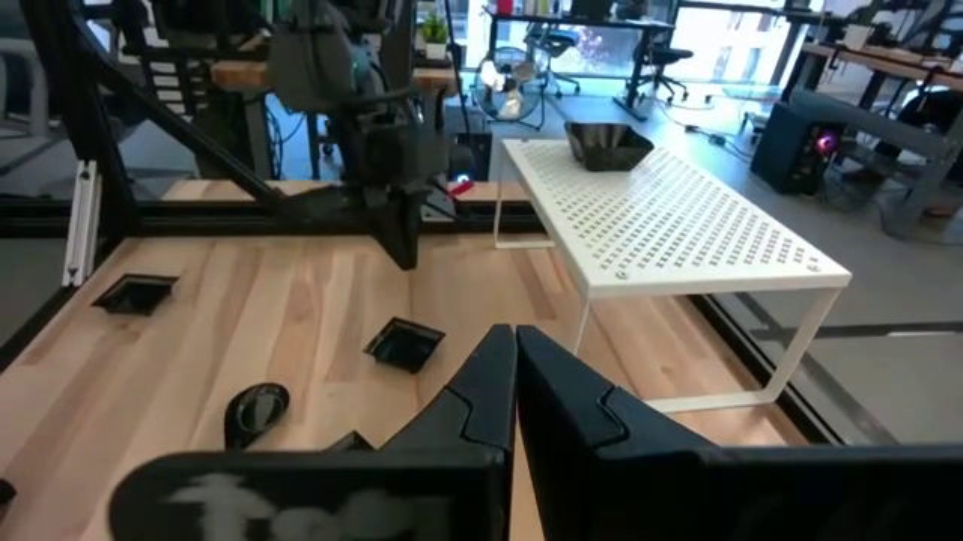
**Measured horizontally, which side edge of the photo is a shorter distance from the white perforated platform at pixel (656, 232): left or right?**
right

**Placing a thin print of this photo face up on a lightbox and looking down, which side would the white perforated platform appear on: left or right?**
right

